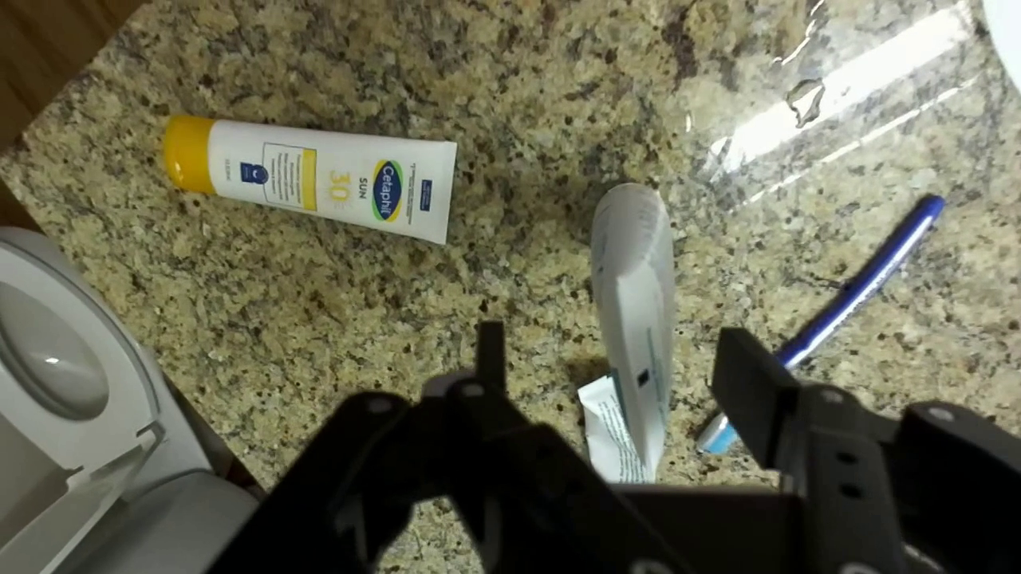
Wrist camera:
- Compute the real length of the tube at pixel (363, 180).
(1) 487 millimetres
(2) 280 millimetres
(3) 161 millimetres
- (3)
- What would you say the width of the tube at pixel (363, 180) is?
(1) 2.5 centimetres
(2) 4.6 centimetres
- (2)
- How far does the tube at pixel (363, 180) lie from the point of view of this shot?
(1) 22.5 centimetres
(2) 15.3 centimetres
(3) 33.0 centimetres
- (3)
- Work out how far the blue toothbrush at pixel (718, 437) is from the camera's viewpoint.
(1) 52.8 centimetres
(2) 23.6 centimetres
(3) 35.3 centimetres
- (3)
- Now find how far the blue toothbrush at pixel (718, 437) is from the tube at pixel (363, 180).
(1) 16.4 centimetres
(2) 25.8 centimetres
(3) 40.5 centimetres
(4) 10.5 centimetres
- (2)
